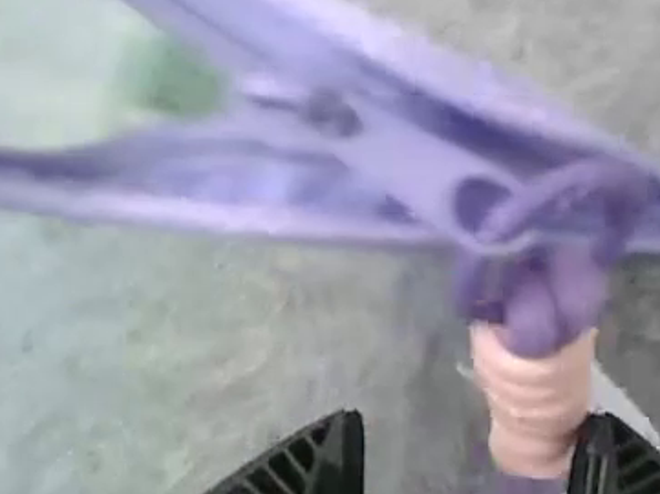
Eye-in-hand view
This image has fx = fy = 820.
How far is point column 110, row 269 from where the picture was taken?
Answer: 31.4 cm
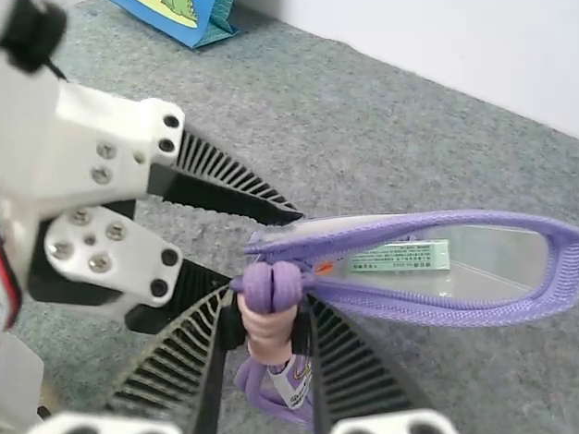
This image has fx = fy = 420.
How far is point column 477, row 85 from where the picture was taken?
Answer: 48.9 cm
